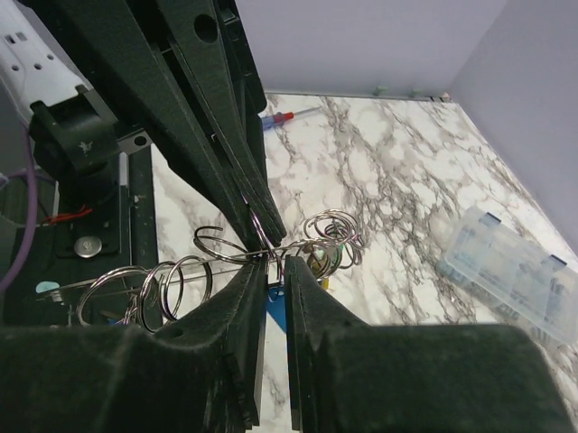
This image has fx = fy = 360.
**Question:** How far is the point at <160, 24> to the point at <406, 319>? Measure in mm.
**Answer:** 456 mm

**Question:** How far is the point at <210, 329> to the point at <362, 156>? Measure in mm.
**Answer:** 611 mm

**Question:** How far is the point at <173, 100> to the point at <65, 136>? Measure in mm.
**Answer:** 291 mm

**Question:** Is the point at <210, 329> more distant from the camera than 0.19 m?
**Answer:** no

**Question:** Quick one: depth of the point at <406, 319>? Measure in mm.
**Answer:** 478 mm

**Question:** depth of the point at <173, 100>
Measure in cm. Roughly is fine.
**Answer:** 12 cm

